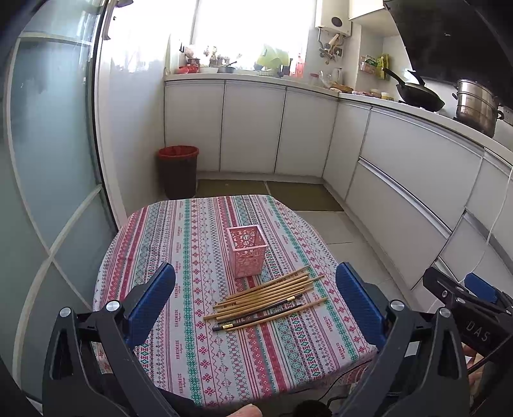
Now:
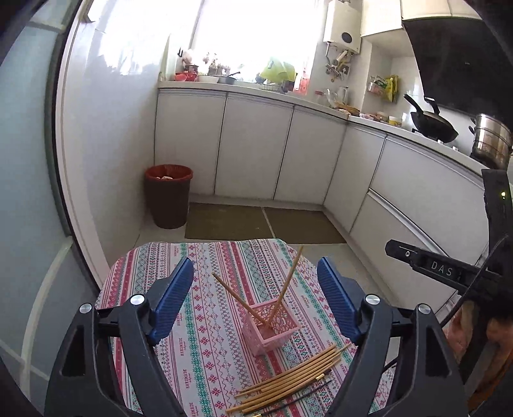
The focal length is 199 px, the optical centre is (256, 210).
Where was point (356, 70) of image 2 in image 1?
[348, 51]
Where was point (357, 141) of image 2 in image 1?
[348, 116]
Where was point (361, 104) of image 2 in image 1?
[355, 82]
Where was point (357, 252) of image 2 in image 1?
[353, 218]
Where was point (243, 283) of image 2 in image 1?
[233, 224]
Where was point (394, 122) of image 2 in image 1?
[385, 97]
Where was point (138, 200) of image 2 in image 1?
[152, 176]
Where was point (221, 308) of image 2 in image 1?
[213, 241]
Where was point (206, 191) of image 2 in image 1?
[212, 167]
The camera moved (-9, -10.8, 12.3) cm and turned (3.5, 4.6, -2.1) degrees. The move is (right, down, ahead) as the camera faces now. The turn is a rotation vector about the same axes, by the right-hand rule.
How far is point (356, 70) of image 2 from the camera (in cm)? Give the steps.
In image 1: (348, 51)
Lens distortion: too large to triangulate
Depth by eye ~ 127.3 cm
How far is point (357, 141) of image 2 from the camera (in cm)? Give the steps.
In image 1: (348, 116)
Lens distortion: too large to triangulate
Depth by eye ~ 104.6 cm
